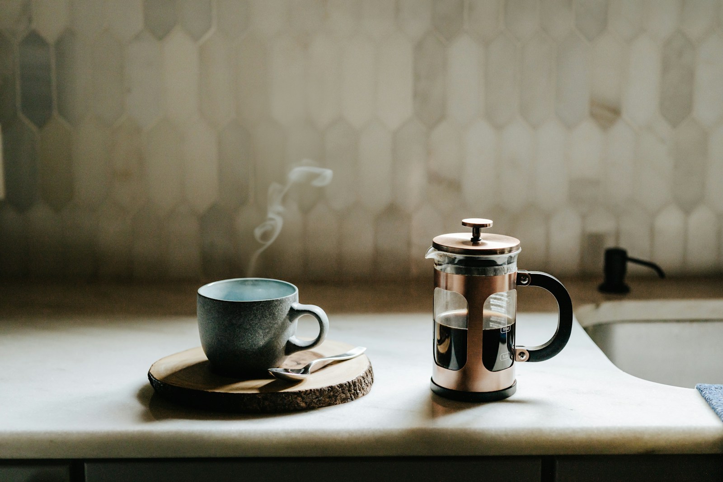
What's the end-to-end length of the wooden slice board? Roughly 22.2 cm
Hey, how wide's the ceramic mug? Roughly 9.9 cm
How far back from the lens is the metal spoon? Roughly 97.5 cm
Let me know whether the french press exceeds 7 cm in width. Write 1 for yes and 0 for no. 1
